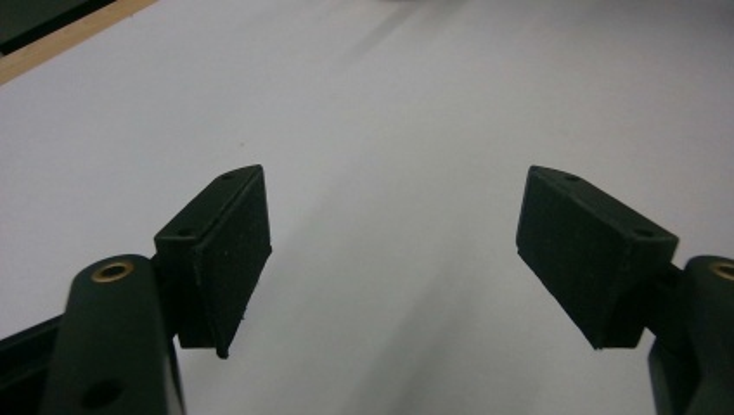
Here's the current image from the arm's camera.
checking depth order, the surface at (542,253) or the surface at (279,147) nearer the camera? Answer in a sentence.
Comparing how far the surface at (542,253) and the surface at (279,147) are from the camera, the nearer is the surface at (542,253).
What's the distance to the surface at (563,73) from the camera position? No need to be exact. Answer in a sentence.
The distance from the camera to the surface at (563,73) is 227 millimeters.
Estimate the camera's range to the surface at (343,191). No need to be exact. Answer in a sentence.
The camera depth at the surface at (343,191) is 189 millimeters.
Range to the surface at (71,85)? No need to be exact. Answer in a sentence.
Measured from the camera, the surface at (71,85) is 270 millimeters away.
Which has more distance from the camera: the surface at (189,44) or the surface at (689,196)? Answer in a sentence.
Out of the surface at (689,196) and the surface at (189,44), the one further from the camera is the surface at (189,44).
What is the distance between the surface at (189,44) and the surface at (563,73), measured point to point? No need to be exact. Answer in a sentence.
The estimated distance from the surface at (563,73) to the surface at (189,44) is 268 millimeters.
